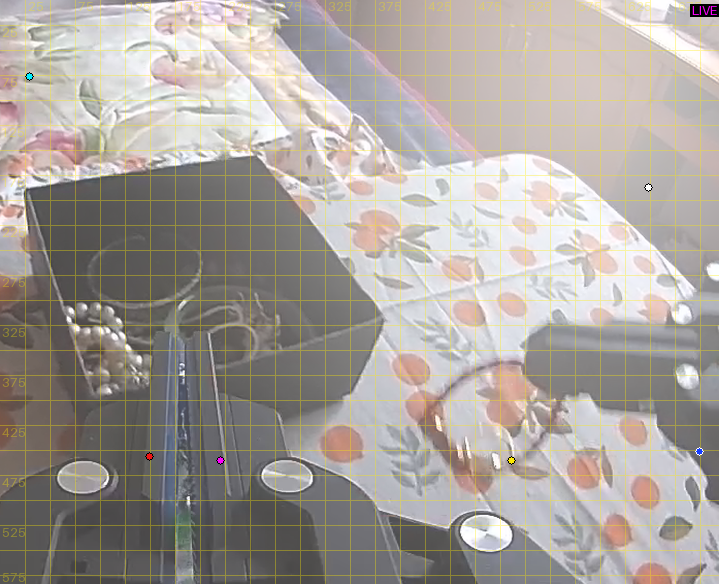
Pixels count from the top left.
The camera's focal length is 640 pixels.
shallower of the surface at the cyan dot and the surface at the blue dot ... The surface at the blue dot.
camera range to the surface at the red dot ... 8 cm.
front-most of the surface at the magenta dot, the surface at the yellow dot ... The surface at the magenta dot.
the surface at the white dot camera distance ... 156 cm.
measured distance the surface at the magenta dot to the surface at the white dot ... 170 cm.
